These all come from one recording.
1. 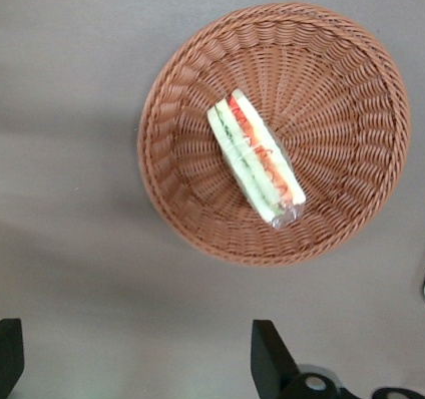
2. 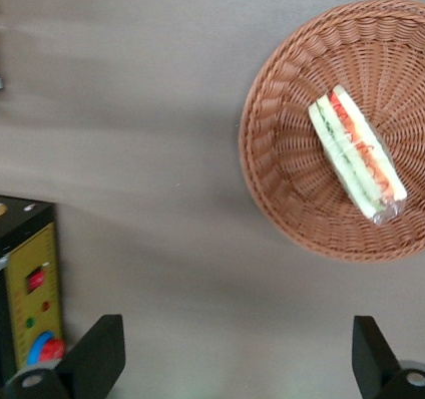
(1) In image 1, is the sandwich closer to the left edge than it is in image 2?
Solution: yes
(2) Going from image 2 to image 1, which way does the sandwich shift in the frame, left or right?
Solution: left
